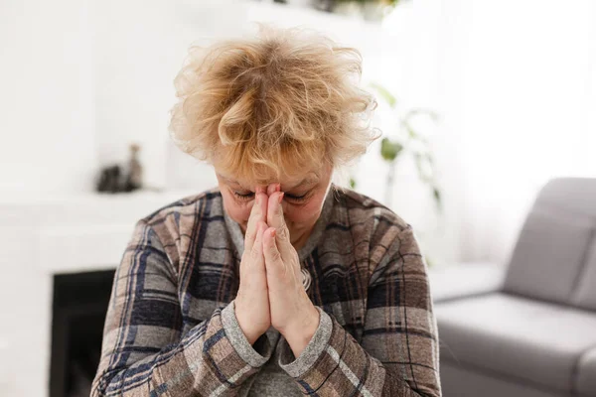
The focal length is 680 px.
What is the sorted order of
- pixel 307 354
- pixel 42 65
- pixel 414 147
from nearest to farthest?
pixel 307 354, pixel 42 65, pixel 414 147

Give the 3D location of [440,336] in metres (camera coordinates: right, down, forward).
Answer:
(0.57, 0.55, 2.70)

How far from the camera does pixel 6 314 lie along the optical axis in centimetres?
256

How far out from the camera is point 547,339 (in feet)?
7.89

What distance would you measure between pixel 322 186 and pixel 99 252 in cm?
184

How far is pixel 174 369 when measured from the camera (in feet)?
3.28

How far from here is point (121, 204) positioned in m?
2.79

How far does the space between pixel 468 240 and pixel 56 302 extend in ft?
7.93

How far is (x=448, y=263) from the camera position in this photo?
13.7ft

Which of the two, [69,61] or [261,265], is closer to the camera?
[261,265]

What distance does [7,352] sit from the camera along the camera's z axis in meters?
2.56

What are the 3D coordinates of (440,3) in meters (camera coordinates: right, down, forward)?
(0.85, -1.16, 4.02)

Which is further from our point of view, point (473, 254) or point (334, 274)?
point (473, 254)

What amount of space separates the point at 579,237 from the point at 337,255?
2.15 metres

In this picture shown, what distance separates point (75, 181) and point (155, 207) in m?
0.42

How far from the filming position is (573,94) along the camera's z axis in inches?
137

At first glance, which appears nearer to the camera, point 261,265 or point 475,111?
point 261,265

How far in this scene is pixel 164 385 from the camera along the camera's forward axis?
39.3 inches

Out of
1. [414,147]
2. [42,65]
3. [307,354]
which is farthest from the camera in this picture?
[414,147]

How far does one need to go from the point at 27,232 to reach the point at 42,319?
34 cm

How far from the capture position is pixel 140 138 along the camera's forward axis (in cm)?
318

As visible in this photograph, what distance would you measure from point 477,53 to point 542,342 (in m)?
2.04

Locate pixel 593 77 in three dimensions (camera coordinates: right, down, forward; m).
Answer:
(1.49, -0.61, 3.40)
